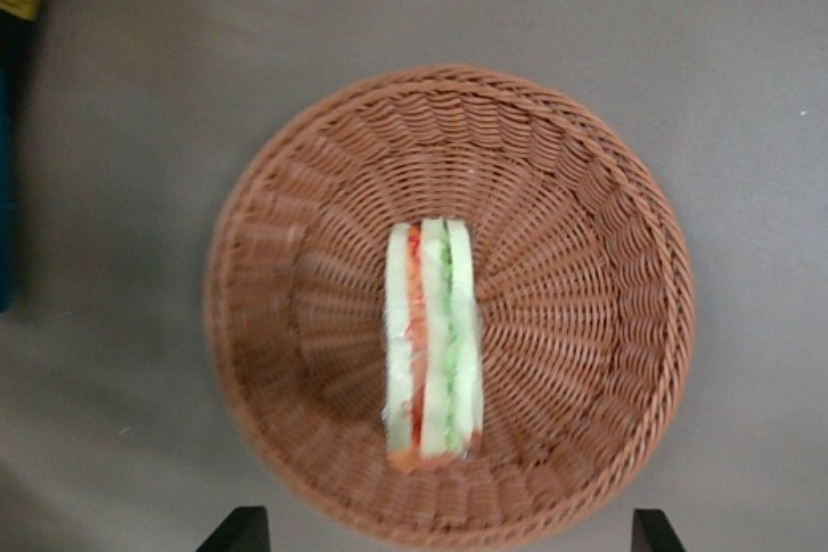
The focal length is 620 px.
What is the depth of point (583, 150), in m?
0.36
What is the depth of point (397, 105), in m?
0.37
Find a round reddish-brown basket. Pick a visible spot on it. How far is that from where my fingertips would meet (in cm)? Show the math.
Where the fingertips would meet: at (455, 517), depth ≈ 16.3 cm
Round reddish-brown basket: at (583, 279), depth ≈ 40.3 cm
Forward = object depth - fingertip depth = 40.3 - 16.3 = 24.0 cm
Right of the fingertips ≈ 6.6 cm
Down from the fingertips ≈ -7.9 cm
Straight-line distance = √(forward² + right² + down²) = √(24.0² + 6.6² + (-7.9)²) = 26.1 cm
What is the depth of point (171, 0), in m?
0.40
